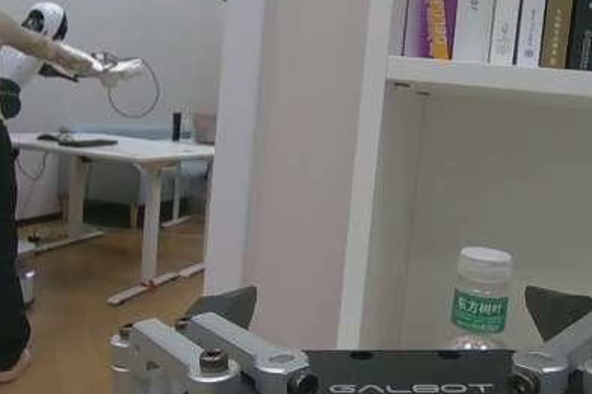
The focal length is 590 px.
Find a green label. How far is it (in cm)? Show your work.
Position in the image: (477, 313)
Edge pixels: (451, 307), (505, 317)
Size in pixels = sqrt((505 - 451)^2 + (317 - 307)^2) = 55 px
Actual size: about 4.0 cm
Distance = focal length * actual size / size in pixels = 590 * 4.0 / 55 = 42.9 cm
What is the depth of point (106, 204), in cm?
441.7
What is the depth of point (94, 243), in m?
3.831
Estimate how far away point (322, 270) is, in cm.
74.8
